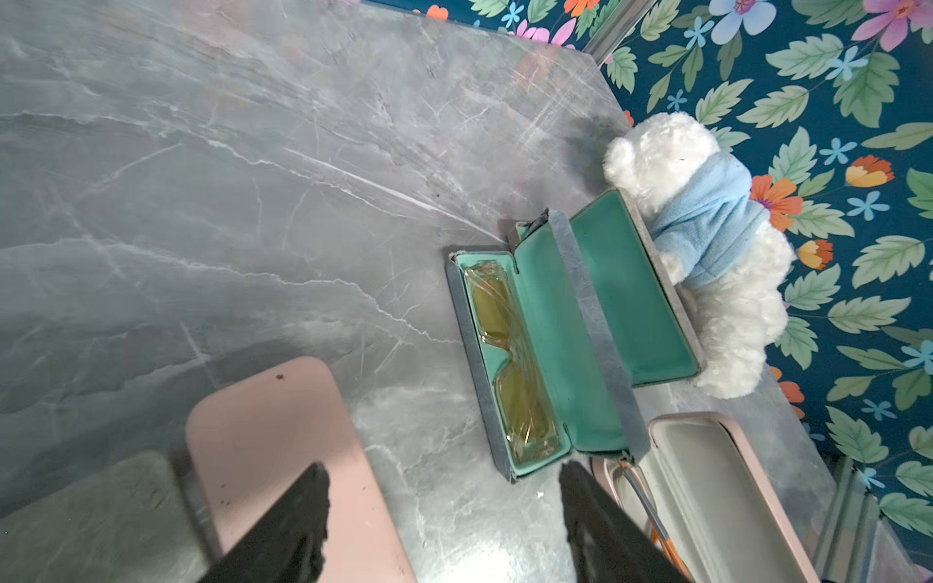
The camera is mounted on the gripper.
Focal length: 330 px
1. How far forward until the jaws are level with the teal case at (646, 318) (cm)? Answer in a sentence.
The approach depth from the fingertips to the teal case at (646, 318) is about 17.8 cm.
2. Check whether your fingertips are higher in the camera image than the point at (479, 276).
No.
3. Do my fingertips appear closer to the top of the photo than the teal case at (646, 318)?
No.
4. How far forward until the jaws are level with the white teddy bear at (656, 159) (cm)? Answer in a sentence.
The approach depth from the fingertips to the white teddy bear at (656, 159) is about 31.5 cm.
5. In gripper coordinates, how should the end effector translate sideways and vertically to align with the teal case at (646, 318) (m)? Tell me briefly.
Go 0.165 m to the right and 0.059 m down.
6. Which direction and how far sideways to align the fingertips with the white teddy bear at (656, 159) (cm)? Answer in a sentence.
In the left-right direction, the white teddy bear at (656, 159) is displaced from the claw by 21.8 cm to the right.
